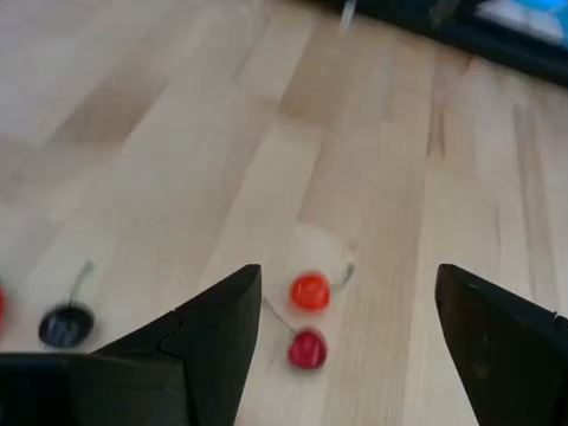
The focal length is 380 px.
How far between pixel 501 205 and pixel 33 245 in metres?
0.355

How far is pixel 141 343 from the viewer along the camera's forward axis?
6.5cm

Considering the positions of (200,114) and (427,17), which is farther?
(427,17)

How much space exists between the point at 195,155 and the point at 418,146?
199mm

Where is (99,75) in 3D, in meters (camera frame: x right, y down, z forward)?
(-0.151, -0.114, 0.324)

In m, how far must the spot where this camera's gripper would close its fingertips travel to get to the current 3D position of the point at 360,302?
0.155

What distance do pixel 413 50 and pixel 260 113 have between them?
0.721ft

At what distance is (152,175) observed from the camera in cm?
28.1

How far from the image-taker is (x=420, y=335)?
0.817 ft

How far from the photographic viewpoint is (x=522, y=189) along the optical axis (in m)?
0.341

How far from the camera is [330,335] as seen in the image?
0.784ft

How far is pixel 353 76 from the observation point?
387 millimetres

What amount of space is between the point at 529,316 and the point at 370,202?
237 millimetres

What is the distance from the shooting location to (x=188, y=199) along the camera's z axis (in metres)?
0.275

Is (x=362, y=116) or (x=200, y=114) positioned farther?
(x=362, y=116)

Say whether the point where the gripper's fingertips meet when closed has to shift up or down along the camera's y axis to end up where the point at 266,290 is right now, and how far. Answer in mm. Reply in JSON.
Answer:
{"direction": "down", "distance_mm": 30}

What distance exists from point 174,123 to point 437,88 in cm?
27.5

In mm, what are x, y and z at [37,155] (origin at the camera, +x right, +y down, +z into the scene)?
(-170, -40, 273)

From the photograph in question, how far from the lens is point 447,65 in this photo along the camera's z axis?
43.0 cm

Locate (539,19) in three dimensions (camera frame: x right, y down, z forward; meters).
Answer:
(0.358, -0.272, 0.516)

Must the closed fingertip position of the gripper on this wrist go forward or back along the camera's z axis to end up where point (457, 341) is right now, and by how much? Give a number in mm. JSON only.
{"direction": "back", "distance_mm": 20}

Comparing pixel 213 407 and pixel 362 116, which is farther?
pixel 362 116

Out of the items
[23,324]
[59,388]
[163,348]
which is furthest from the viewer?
[23,324]

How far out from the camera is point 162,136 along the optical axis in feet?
0.989

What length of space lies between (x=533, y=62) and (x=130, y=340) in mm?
537

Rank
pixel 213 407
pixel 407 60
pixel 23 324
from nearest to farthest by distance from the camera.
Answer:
1. pixel 213 407
2. pixel 23 324
3. pixel 407 60

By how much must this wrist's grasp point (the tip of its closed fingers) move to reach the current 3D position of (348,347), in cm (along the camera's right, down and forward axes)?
(2.4, 6.4, 12.9)
